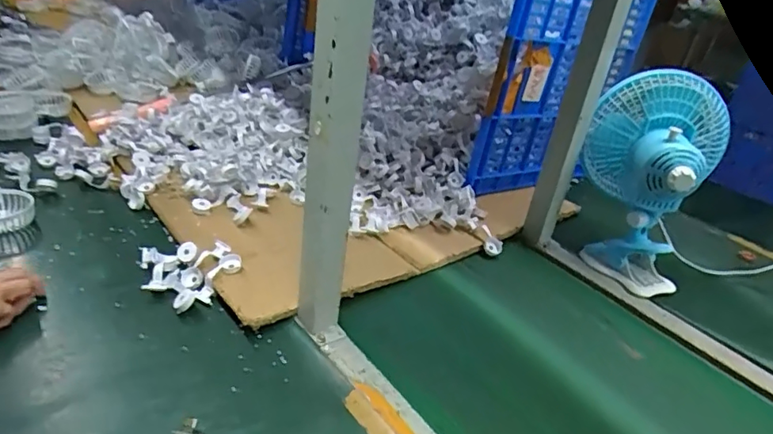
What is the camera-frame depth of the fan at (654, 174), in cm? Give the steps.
Edges: (684, 70), (610, 277)
Actual size across the view ~ 33.6 cm
Size in the image = sqrt((684 - 610)**2 + (277 - 70)**2) = 220 px
Focal length ~ 530 px
Distance from the camera = focal length * actual size / size in the image = 530 * 33.6 / 220 = 80.9 cm
